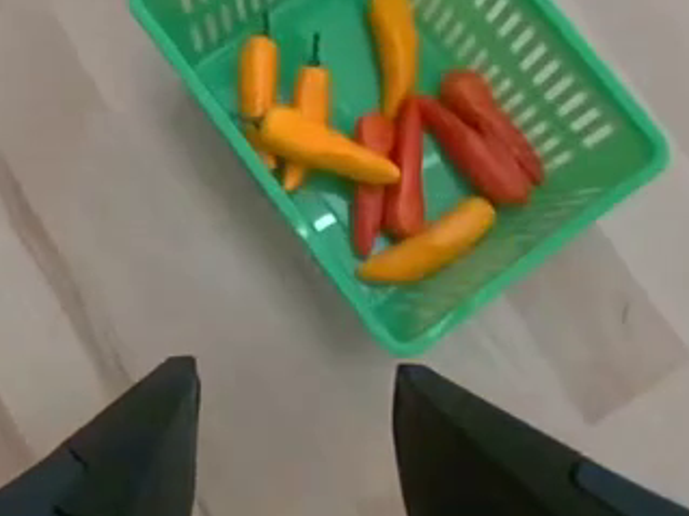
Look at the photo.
**Question:** Please tell me the depth of the point at x=491, y=501 as seen from the camera.
a) 3.1 in
b) 1.4 in
c) 4.5 in
d) 2.1 in
**Answer:** a

**Question:** Please tell me the depth of the point at x=242, y=206 as seen from the camera.
a) 6.7 in
b) 17.6 in
c) 4.1 in
d) 10.8 in
**Answer:** d

**Question:** Please tell me the depth of the point at x=510, y=193 as seen from the camera.
a) 2.3 in
b) 1.1 in
c) 5.0 in
d) 10.8 in
**Answer:** d

**Question:** Please tell me the depth of the point at x=666, y=383 as seen from the camera.
a) 17.6 in
b) 11.3 in
**Answer:** b

**Question:** Please tell me the depth of the point at x=72, y=424 as seen from the camera.
a) 10.0 in
b) 16.7 in
**Answer:** a

**Question:** Please tell me the depth of the point at x=400, y=201 as seen from the camera.
a) 4.9 in
b) 10.5 in
**Answer:** b

